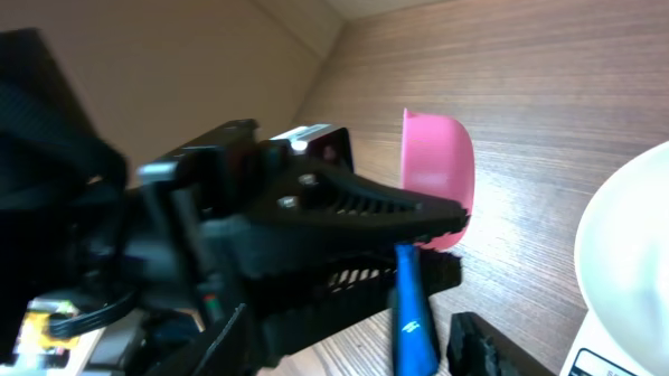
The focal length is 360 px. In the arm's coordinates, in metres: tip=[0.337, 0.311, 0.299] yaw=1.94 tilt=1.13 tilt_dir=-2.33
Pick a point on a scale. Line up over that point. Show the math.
Scale: pixel (600, 369)
Where the gripper would land: (388, 336)
Gap right in the image ≈ 0.002 m
Gap up in the image ≈ 0.009 m (measured parallel to the ground, though from here the point appears below the landing spot)
Image right, in the arm's axes = (cos(yaw), sin(yaw)) = (cos(1.94), sin(1.94)) = (-0.361, 0.933)
Image up, in the arm's axes = (-sin(yaw), cos(yaw)) = (-0.933, -0.361)
Move = gap right × image right + gap up × image up = 0.002 × (-0.361, 0.933) + 0.009 × (-0.933, -0.361) = (-0.009, -0.001) m
Target = tip + move = (0.337, 0.311) + (-0.009, -0.001) = (0.328, 0.310) m
Distance to move = √((-0.009)² + (-0.001)²) = 0.009 m
Lined up already (within 0.02 m)? 0.009 < 0.02, so yes
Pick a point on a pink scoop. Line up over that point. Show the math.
Pink scoop: pixel (439, 154)
Where the gripper would land: (388, 336)
Gap right in the image ≈ 0.010 m
Gap up in the image ≈ 0.075 m
Image right, in the arm's axes = (cos(yaw), sin(yaw)) = (cos(1.94), sin(1.94)) = (-0.361, 0.933)
Image up, in the arm's axes = (-sin(yaw), cos(yaw)) = (-0.933, -0.361)
Move = gap right × image right + gap up × image up = 0.010 × (-0.361, 0.933) + 0.075 × (-0.933, -0.361) = (-0.074, -0.018) m
Target = tip + move = (0.337, 0.311) + (-0.074, -0.018) = (0.263, 0.293) m
Distance to move = √((-0.074)² + (-0.018)²) = 0.076 m
Lined up already (within 0.02 m)? 0.076 ≥ 0.02, so no
